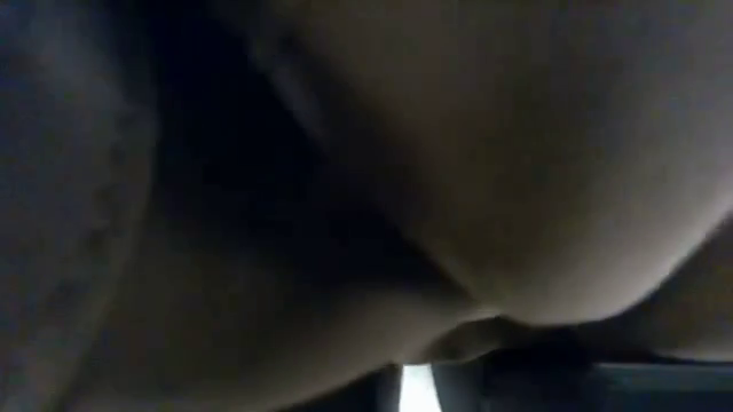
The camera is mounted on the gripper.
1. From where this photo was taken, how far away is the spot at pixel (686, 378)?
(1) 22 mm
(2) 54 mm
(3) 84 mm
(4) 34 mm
4
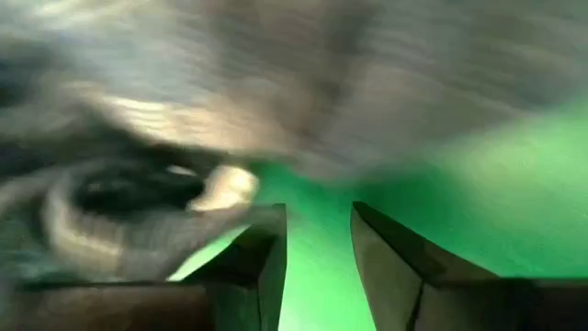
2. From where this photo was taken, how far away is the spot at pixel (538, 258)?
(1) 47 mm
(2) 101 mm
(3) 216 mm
2
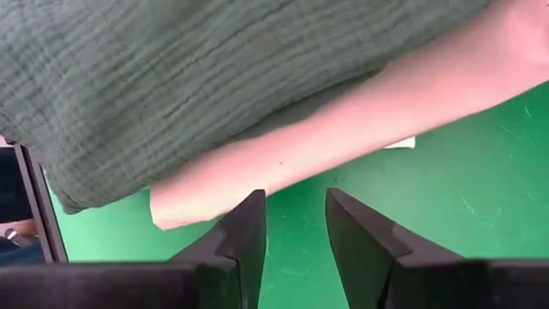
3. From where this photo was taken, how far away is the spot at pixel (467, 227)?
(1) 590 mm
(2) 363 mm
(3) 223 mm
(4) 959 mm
3
